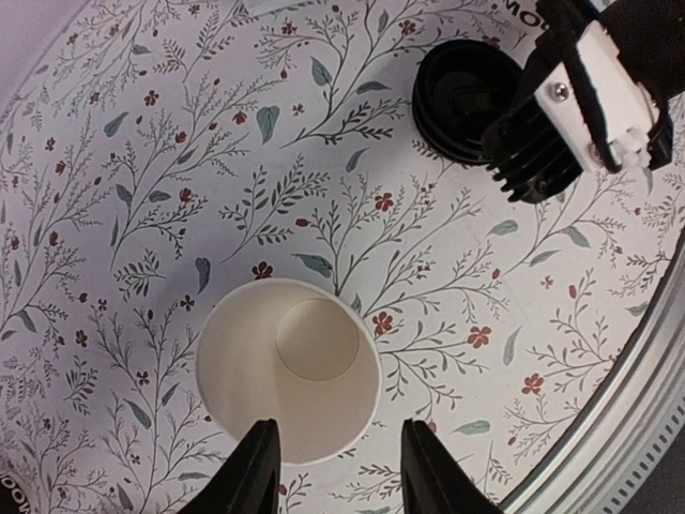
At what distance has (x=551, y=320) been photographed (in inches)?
9.80

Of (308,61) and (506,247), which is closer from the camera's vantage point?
(506,247)

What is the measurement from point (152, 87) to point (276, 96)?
130 mm

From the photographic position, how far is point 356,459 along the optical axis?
25.3 centimetres

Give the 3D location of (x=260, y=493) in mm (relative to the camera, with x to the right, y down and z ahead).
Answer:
(-19, 58, 73)

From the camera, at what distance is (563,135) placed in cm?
10.5

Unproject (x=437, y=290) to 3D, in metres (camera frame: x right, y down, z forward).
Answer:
(0.071, 0.028, 0.259)

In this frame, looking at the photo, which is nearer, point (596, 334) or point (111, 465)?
point (596, 334)

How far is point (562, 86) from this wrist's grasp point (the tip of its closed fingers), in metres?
0.14

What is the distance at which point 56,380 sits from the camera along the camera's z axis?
28.0 centimetres

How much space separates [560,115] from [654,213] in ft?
0.84

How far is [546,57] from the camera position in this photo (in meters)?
0.14

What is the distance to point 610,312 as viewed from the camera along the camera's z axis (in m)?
0.24

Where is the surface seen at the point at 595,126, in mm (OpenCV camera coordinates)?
(90, -44, 102)

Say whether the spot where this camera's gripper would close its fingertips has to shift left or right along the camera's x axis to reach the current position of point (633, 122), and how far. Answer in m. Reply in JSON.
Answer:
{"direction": "right", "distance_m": 0.109}

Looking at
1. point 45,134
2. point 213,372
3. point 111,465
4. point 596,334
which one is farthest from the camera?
point 45,134

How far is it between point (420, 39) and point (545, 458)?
375 millimetres

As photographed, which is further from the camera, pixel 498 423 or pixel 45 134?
pixel 45 134

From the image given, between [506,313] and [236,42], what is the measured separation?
0.33 metres

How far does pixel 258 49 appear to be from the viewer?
28.6 centimetres

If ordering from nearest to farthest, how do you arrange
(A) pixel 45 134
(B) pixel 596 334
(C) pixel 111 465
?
(B) pixel 596 334 → (C) pixel 111 465 → (A) pixel 45 134

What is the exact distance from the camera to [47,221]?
0.29 meters

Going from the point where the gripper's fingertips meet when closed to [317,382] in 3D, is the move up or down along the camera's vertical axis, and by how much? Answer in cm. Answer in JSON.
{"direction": "down", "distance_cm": 4.5}

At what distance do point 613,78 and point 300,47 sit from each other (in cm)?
25.5

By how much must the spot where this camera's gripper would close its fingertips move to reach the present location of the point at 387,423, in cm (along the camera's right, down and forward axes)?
(3.6, 7.8, 16.0)

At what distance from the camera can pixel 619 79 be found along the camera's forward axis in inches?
3.98

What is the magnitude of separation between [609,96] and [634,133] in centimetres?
1.7
